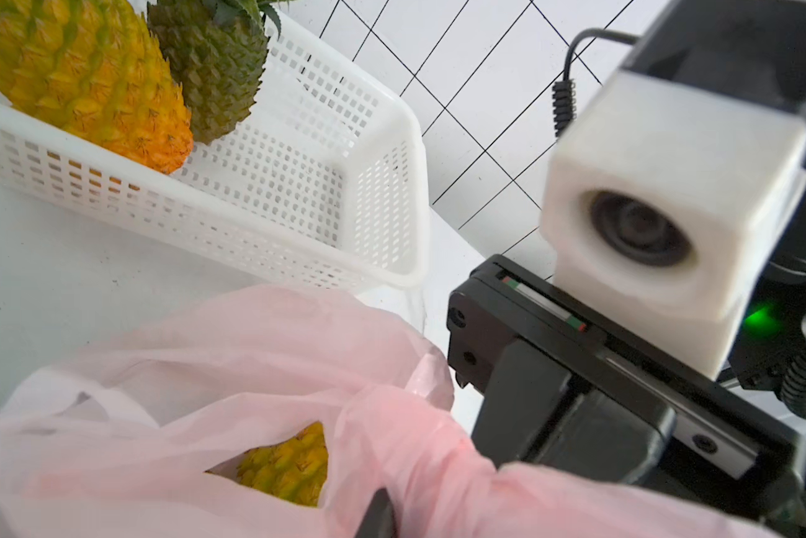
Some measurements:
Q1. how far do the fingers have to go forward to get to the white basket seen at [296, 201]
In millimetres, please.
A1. Estimated 374 millimetres.

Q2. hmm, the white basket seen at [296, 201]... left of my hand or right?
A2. Left!

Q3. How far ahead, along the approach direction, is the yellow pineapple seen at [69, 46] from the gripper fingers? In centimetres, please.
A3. Something like 20.4 centimetres.

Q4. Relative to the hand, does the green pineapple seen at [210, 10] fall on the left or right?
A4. The green pineapple seen at [210, 10]? left.

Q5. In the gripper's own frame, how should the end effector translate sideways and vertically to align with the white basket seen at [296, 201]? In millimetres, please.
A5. To line the gripper up with the white basket seen at [296, 201] in its own frame, it should move 128 millimetres left and 60 millimetres down.

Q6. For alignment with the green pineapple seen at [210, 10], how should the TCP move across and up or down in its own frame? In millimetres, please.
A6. The alignment correction needed for the green pineapple seen at [210, 10] in the gripper's own frame is 153 millimetres left and 107 millimetres up.

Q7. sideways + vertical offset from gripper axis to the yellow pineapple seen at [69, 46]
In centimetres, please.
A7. It's 19.8 centimetres left and 8.5 centimetres up in the gripper's frame.

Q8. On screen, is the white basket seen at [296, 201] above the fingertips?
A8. Yes.

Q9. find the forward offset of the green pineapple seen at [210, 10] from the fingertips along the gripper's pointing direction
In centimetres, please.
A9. Around 29.8 centimetres forward.

